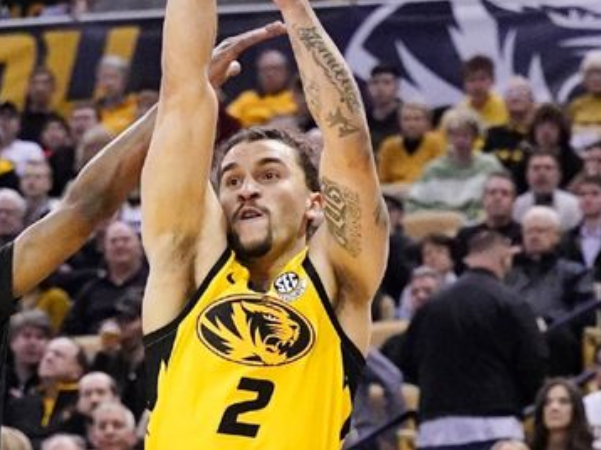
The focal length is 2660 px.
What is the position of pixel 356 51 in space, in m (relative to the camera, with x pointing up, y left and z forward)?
(1.20, -0.39, 18.42)

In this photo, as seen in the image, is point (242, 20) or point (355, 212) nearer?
point (355, 212)

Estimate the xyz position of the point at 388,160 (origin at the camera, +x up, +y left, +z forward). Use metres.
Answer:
(0.41, -0.56, 16.91)

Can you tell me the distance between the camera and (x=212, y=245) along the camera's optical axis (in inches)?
258

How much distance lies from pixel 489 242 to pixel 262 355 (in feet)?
23.0

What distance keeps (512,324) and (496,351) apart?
165 mm

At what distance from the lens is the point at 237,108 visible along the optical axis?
17.7 metres

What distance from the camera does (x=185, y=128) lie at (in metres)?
6.51

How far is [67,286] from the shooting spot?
620 inches

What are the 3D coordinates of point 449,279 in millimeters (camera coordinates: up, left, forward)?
(-291, -791, 14174)

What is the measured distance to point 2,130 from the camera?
17688mm

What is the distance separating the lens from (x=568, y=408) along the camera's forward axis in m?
12.3

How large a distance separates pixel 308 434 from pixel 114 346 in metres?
7.82

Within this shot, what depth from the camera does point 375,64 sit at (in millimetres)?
18269

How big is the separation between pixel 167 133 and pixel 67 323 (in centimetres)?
889

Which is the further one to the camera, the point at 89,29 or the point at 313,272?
the point at 89,29

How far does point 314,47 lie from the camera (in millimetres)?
6730

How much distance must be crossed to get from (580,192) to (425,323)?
6.57 feet

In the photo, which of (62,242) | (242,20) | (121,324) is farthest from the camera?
(242,20)

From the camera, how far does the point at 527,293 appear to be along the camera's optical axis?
14349 mm

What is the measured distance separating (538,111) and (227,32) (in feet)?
10.3

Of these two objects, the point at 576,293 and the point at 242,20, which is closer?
the point at 576,293

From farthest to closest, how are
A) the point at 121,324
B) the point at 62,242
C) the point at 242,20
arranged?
the point at 242,20
the point at 121,324
the point at 62,242
